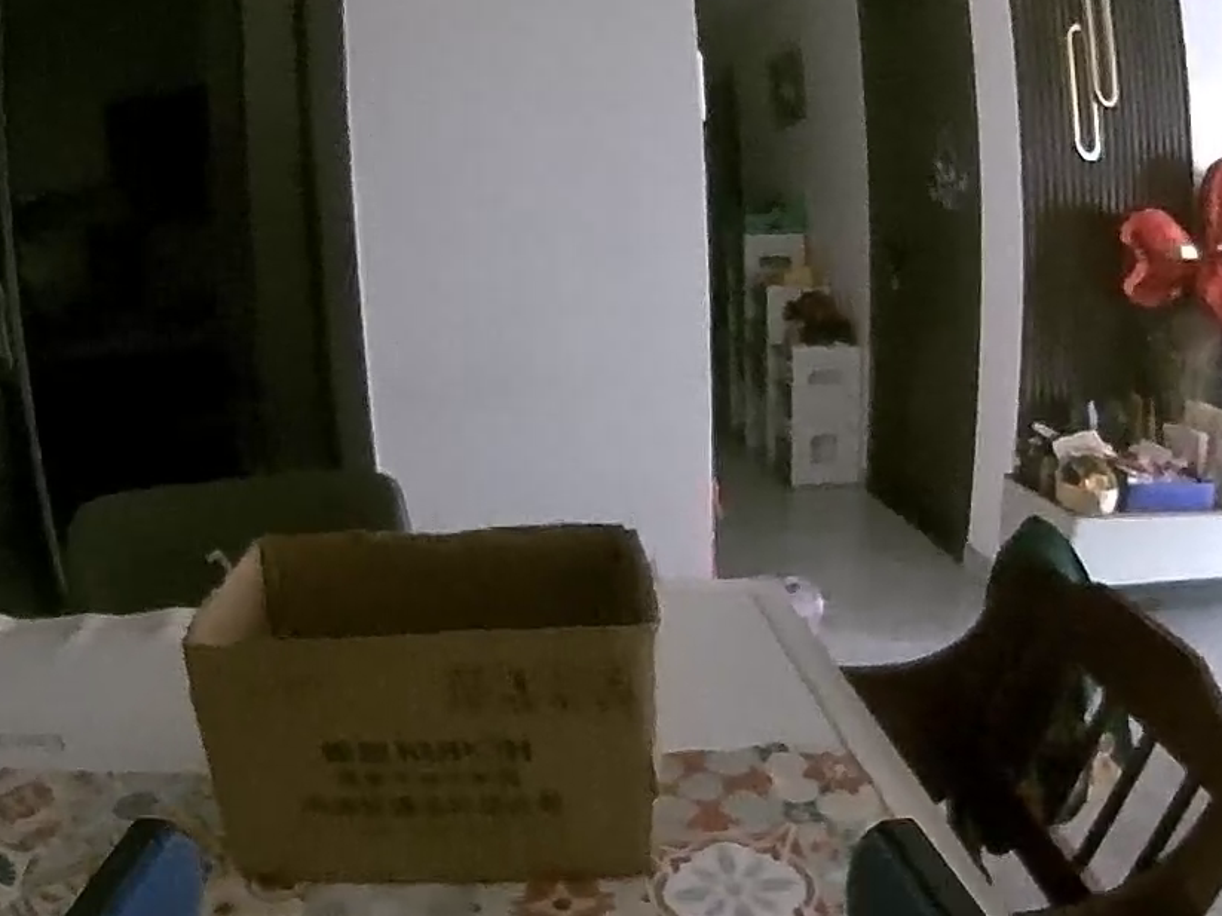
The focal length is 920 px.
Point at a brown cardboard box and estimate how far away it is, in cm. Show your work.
Location: (407, 707)
Edges: (197, 714), (654, 699)
Size in pixels = √((654 - 197)² + (714 - 699)²) = 457 px
Real size ≈ 22.5 cm
Depth = focal length · real size / size in pixels = 920 · 22.5 / 457 = 45.3 cm
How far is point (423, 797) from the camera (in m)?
0.449
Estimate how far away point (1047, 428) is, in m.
2.284
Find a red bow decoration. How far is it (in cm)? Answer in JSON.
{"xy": [1166, 265], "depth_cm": 203.7}
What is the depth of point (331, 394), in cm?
161.2
